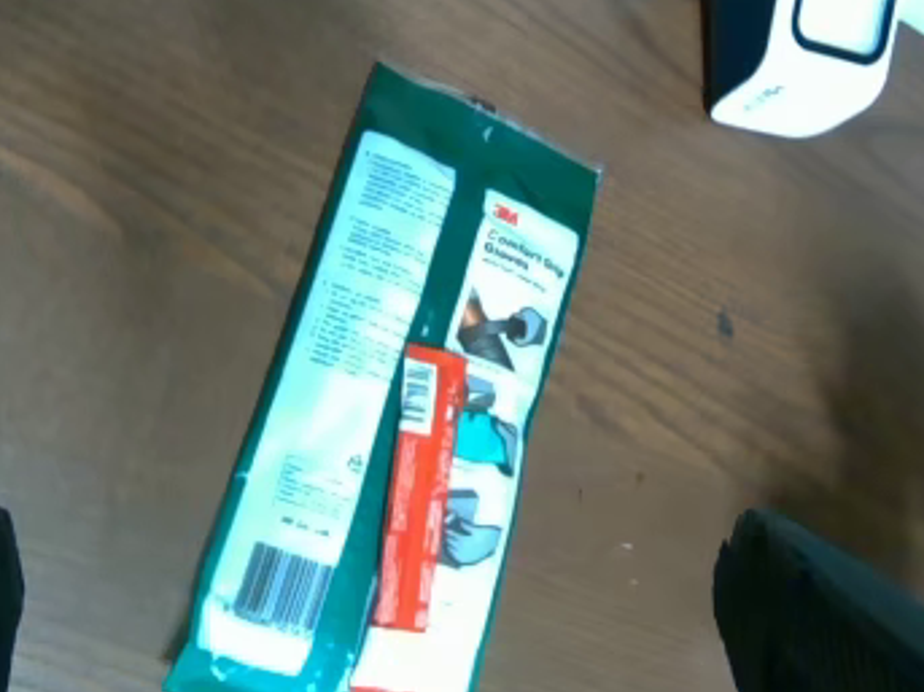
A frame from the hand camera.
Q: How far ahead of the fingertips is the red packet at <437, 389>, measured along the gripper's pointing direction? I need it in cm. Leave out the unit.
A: 26.5
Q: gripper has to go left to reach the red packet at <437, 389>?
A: no
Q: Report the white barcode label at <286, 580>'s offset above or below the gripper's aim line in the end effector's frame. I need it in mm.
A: 215 down
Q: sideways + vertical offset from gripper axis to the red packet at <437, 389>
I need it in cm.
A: 3.5 to the right, 16.6 down
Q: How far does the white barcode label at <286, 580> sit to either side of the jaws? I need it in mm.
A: 32 to the left
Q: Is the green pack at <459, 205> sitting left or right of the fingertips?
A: right
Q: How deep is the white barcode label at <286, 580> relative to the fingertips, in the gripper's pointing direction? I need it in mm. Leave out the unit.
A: 197
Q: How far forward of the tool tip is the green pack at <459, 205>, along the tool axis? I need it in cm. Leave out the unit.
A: 32.9
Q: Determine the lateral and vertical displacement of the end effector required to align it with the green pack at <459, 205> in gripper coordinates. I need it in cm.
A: 4.7 to the right, 10.1 down
